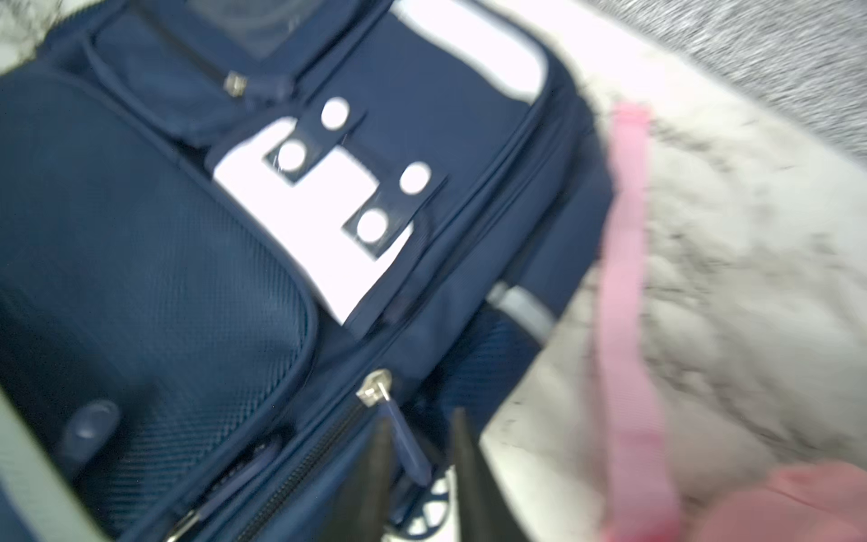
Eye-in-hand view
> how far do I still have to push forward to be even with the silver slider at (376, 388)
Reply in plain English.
The fingertips would draw even with the silver slider at (376, 388) after a forward move of 0.032 m.
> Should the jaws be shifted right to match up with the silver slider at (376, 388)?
nope
